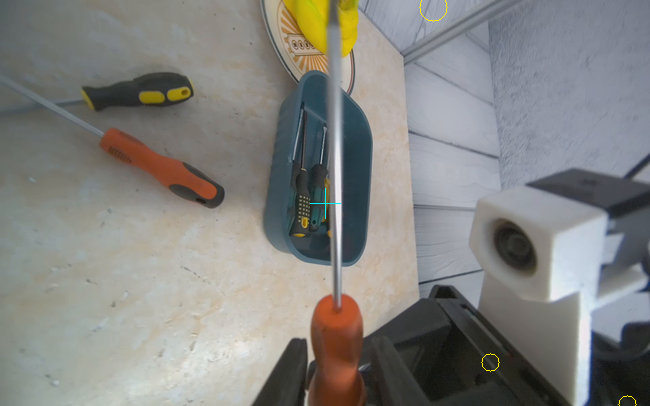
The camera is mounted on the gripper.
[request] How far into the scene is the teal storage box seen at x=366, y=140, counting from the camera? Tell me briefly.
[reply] Estimated at 395 mm.
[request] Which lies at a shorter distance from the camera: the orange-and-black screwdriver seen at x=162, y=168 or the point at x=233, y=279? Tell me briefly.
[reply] The orange-and-black screwdriver seen at x=162, y=168 is closest.
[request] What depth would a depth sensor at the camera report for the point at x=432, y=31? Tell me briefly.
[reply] Maybe 642 mm.
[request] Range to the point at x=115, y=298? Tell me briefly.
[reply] Around 195 mm.
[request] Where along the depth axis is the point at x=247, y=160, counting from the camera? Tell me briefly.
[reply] I'd say 292 mm.
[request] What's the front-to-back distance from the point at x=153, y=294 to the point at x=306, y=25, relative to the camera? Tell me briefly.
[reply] Depth difference is 120 mm.
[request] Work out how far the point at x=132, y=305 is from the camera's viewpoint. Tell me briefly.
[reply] 203 mm.
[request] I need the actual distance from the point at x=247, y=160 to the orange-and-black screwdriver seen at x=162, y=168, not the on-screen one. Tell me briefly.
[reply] I get 100 mm.
